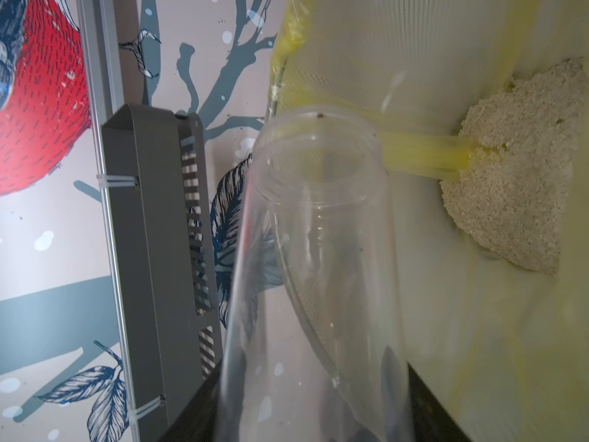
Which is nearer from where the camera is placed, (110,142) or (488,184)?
(488,184)

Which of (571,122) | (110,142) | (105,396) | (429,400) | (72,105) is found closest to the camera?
(429,400)

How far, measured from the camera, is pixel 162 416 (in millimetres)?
357

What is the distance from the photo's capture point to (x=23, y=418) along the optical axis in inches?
13.23

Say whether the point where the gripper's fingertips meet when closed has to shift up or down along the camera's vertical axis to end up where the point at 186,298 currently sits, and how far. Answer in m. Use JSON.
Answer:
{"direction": "down", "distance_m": 0.022}

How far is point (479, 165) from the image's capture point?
0.28 meters

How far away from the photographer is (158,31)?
0.36 metres

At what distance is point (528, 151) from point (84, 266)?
54.8 cm

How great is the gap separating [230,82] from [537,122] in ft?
1.37

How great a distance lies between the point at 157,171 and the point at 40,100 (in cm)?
22.2

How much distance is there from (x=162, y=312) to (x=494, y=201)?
1.200 ft

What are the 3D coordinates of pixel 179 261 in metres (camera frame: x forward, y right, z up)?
(0.246, -0.109, -0.036)

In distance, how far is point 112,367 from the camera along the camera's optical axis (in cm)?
37.5

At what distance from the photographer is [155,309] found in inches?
9.19

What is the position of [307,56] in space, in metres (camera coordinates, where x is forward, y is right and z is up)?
(0.189, 0.011, 0.119)

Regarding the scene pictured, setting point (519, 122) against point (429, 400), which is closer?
point (429, 400)

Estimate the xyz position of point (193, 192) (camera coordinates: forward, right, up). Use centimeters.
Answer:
(25.9, -10.1, 2.7)

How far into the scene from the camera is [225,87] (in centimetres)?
41.5

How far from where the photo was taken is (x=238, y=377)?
88 millimetres

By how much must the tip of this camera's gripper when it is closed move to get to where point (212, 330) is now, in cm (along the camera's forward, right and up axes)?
(17.8, -9.3, -6.1)

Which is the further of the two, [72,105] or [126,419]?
[126,419]

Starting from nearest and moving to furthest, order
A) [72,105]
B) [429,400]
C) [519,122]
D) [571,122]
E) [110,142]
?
[429,400], [571,122], [519,122], [110,142], [72,105]

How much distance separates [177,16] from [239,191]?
256mm

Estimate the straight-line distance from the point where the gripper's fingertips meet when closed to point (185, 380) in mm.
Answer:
219

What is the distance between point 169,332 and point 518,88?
0.43 m

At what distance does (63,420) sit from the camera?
1.162 ft

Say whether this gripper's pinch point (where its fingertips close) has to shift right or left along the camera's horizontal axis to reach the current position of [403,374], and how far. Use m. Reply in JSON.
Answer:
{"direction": "right", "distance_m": 0.027}
